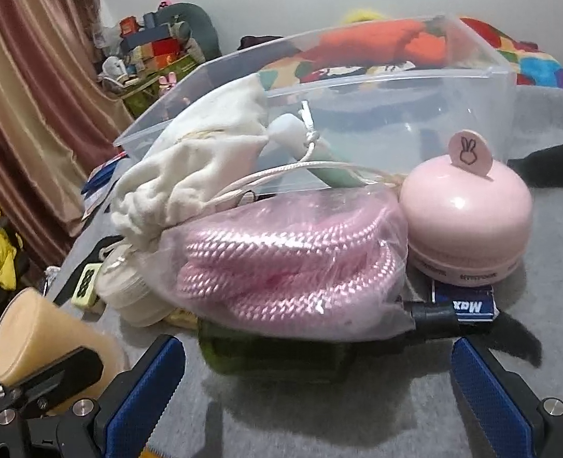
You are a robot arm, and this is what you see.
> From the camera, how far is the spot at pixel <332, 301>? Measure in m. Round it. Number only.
0.08
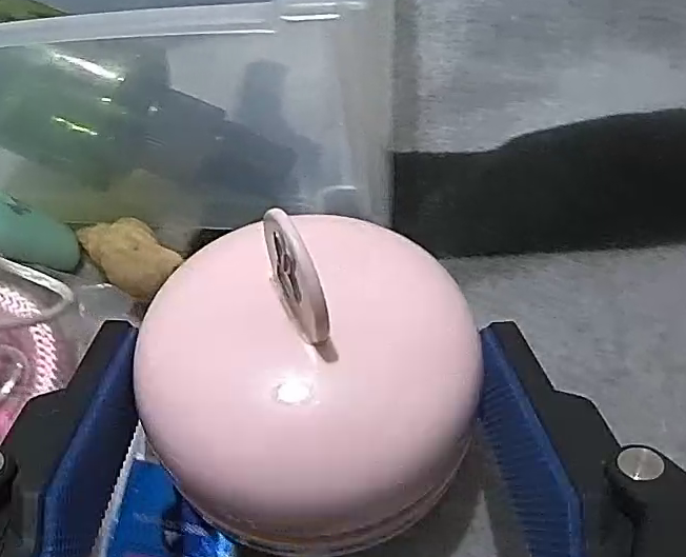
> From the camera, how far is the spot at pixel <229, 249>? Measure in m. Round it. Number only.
0.11
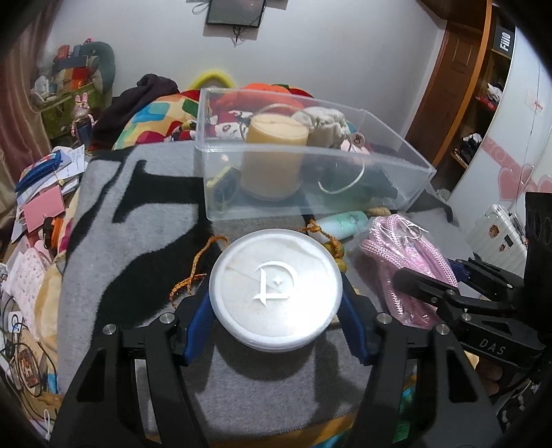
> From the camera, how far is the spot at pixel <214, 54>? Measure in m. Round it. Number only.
1.19
